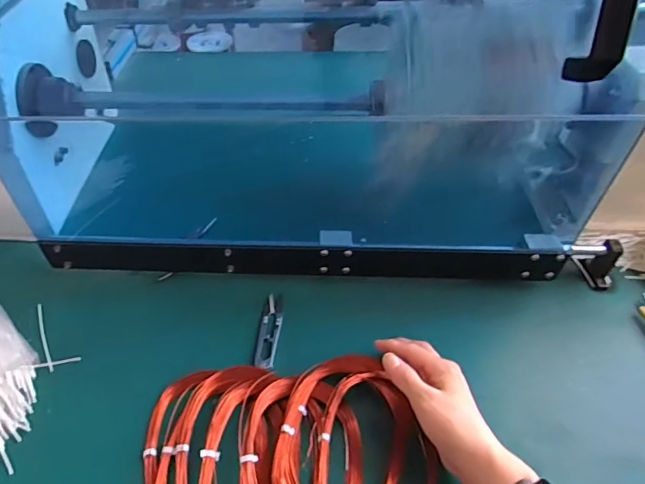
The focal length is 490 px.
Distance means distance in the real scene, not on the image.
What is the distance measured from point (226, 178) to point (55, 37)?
32.7 cm

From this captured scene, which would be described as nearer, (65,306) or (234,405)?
(234,405)

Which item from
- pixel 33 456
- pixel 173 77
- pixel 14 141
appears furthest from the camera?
pixel 173 77

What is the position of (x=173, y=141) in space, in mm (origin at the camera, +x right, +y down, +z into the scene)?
(-256, -172, 814)

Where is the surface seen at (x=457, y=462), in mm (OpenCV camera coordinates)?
(107, 177, 403)

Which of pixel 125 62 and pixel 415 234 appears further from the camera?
pixel 125 62

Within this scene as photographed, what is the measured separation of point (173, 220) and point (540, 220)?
0.574 metres

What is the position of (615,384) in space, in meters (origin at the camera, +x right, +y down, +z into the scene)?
(0.311, 0.153, 0.556)

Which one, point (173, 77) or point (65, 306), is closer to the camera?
point (65, 306)

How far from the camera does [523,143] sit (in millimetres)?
592

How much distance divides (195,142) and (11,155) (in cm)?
32.5

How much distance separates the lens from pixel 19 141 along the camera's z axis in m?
0.542

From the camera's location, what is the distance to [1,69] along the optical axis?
512 millimetres

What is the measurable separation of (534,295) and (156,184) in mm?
604

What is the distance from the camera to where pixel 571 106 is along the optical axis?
20.11 inches

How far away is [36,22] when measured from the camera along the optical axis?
1.912ft

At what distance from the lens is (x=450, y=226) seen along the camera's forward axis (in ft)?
2.160

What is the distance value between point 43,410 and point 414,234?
492mm

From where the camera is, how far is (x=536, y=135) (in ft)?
1.890

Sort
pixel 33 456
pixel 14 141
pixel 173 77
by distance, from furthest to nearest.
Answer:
pixel 173 77
pixel 14 141
pixel 33 456

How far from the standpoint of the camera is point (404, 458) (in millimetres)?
444

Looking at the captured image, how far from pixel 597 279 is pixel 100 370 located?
23.40 inches

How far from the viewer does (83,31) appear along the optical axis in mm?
702
